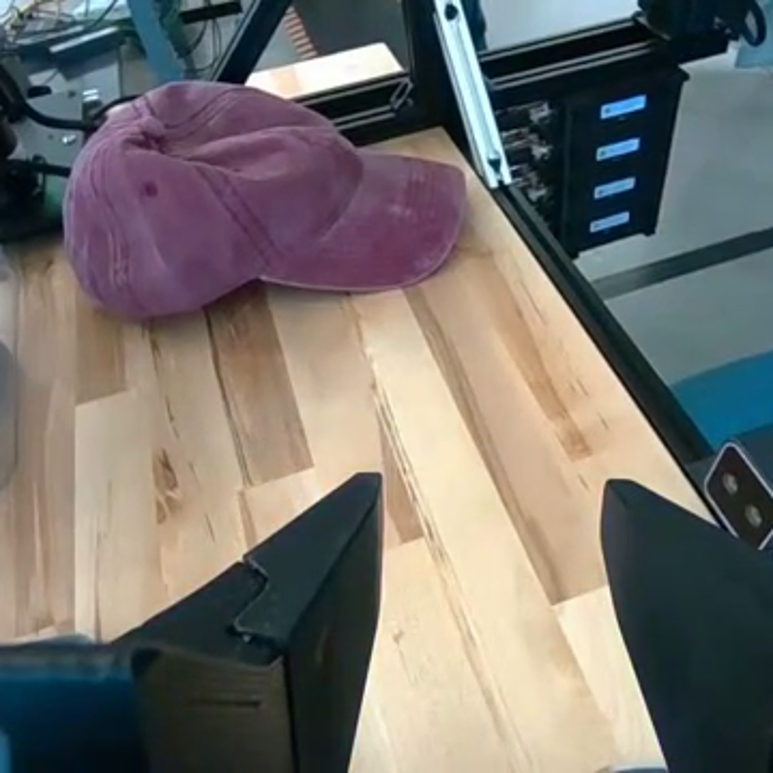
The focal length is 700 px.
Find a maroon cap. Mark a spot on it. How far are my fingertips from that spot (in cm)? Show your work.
Where the fingertips would meet: at (509, 513), depth ≈ 11.0 cm
Maroon cap: at (258, 194), depth ≈ 43.9 cm
Ahead = object depth − fingertip depth = 43.9 − 11.0 = 32.9 cm
Right of the fingertips ≈ -12.8 cm
Down from the fingertips ≈ -14.4 cm
Straight-line distance = √(ahead² + right² + down²) = √(32.9² + (-12.8)² + (-14.4)²) = 38.1 cm
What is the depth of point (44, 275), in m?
0.52
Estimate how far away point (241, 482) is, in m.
0.39
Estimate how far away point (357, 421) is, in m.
0.41
